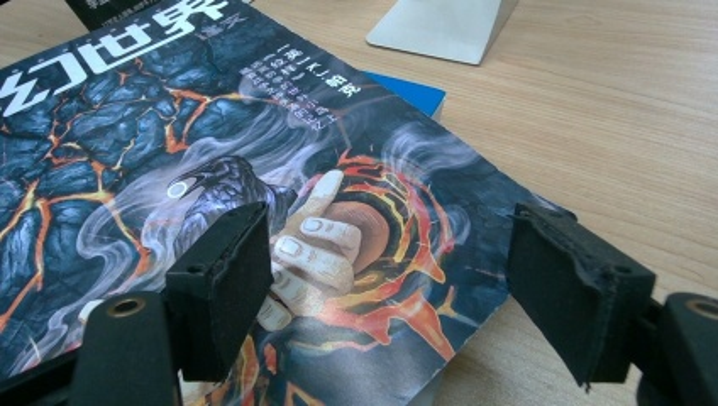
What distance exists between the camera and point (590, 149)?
181 mm

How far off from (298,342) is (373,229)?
0.125 feet

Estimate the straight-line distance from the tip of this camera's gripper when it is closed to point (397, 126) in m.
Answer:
0.044

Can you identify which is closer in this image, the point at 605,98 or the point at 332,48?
the point at 605,98

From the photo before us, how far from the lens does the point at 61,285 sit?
109 millimetres

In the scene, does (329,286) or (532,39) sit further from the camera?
(532,39)

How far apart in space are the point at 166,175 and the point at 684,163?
22.4cm

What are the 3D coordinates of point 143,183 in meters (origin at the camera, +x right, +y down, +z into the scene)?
(-0.077, -0.007, 0.131)

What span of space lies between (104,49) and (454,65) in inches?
7.97

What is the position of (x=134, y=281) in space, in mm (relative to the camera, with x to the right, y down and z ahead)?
(-63, 22, 103)

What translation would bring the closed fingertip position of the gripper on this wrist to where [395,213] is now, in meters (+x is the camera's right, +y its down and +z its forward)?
(0.003, -0.005, 0.000)

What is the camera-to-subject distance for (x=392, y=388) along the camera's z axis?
3.31 inches

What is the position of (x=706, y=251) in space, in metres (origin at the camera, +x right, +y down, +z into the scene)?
(0.139, 0.019, 0.145)

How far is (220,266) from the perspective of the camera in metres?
0.061

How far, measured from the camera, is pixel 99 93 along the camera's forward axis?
0.172 metres

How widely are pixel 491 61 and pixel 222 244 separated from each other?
0.219m

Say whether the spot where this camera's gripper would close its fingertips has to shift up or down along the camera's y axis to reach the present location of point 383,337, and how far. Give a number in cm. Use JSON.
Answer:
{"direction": "down", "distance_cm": 2.5}

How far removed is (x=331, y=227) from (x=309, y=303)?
0.024 metres

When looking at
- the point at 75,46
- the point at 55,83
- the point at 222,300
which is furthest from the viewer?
the point at 75,46

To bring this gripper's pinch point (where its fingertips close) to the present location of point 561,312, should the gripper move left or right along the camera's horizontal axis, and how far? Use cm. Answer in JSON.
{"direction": "right", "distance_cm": 3.1}

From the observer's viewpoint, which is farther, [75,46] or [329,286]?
[75,46]

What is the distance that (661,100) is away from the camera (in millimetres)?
193

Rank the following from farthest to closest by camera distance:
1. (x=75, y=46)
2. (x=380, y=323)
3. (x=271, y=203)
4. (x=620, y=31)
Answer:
(x=620, y=31), (x=75, y=46), (x=271, y=203), (x=380, y=323)

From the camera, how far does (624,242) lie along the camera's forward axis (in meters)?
0.151

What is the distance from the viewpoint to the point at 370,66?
24.4 cm

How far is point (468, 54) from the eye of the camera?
0.232 meters

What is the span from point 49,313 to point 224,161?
68mm
